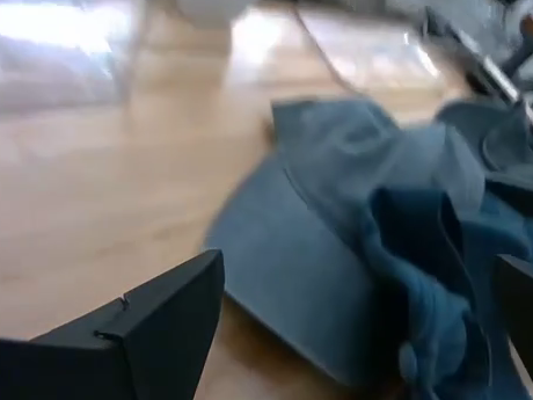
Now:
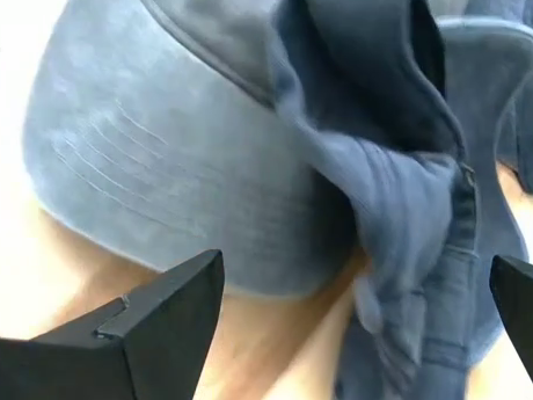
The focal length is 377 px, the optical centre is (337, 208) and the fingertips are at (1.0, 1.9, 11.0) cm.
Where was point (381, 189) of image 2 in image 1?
[422, 290]
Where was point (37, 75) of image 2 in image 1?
[220, 210]
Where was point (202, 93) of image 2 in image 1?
[315, 234]
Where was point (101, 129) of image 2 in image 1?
[252, 242]
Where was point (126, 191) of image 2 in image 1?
[261, 275]
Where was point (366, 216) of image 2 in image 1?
[413, 300]
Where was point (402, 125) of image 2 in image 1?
[437, 272]
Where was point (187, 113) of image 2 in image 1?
[304, 243]
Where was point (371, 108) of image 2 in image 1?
[416, 259]
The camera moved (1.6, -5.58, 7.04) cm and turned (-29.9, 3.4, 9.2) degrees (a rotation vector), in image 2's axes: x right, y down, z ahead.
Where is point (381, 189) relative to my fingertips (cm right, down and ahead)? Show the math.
In image 1: (422, 290)
Lens distortion: small
Without the rotation = (422, 290) rotated by (29.9, -3.4, -9.2) degrees = (397, 76)
Parallax in y = 76 - 189 = -113 px
Pixels from centre = 76 - 208 = -132 px
Depth = (focal length × move down - pixels from centre × move ahead) / parallax = (377 × (-5.58) - (-132) × 7.04) / (-113) = (-2103.66 - (-929.28)) / (-113) = -1174.38 / (-113) = 10.4 cm
Right of the camera = (x - centre x) × depth / focal length = (381 - 337) × 10.4 / 377 = 1.2 cm
Down from the camera = (y - centre y) × depth / focal length = (189 - 208) × 10.4 / 377 = -0.5 cm
From the fingertips = (right, down, depth) - fingertips = (1.2, -0.5, 10.4) - (1.0, 1.9, 11.0) = (0.2, -2.4, -0.6) cm
If I closed now, would that point be between the fingertips? no
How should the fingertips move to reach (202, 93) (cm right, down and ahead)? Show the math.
In image 1: (315, 234)
Lens distortion: small
Without the rotation = (315, 234) rotated by (29.9, -3.4, -9.2) degrees = (276, 31)
Parallax in x = 276 - 202 = 74 px
Pixels from centre = 276 - 337 = -61 px
Depth = (focal length × move right - pixels from centre × move ahead) / parallax = (377 × 1.6 - (-61) × 7.04) / 74 = (603.2 - (-429.44)) / 74 = 1032.64 / 74 = 14.0 cm
Right of the camera = (x - centre x) × depth / focal length = (202 - 337) × 14.0 / 377 = -5.0 cm
Down from the camera = (y - centre y) × depth / focal length = (93 - 208) × 14.0 / 377 = -4.3 cm
From the fingertips = (right, down, depth) - fingertips = (-5.0, -4.3, 14.0) - (1.0, 1.9, 11.0) = (-6.0, -6.2, 3.0) cm
If I closed now, would that point be between the fingertips? no
